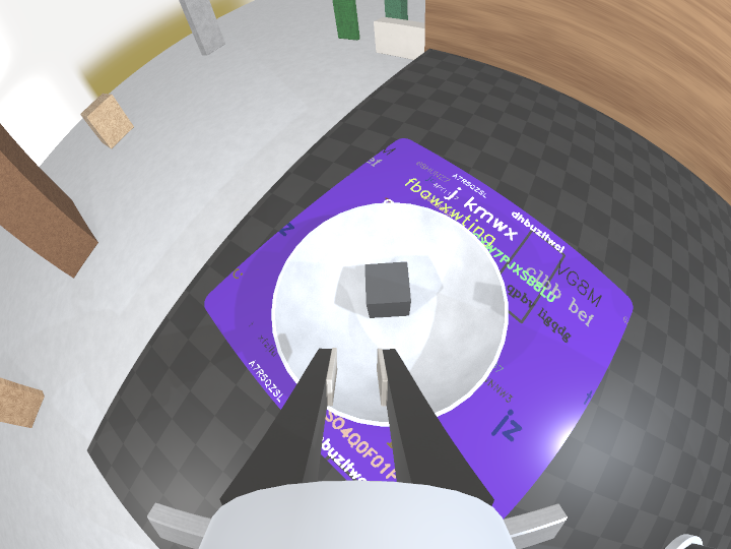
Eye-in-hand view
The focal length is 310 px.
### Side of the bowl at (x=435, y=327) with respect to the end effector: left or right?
I'd say right.

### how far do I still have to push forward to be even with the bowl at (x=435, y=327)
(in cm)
11.4 centimeters in the pointing direction.

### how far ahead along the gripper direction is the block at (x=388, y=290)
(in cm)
10.2 centimeters forward.

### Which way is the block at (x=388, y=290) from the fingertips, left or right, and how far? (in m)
My estimate is 0.025 meters right.

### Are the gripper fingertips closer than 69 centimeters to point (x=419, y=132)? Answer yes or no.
yes

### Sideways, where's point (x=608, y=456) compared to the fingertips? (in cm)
Should be 23.9 centimeters right.

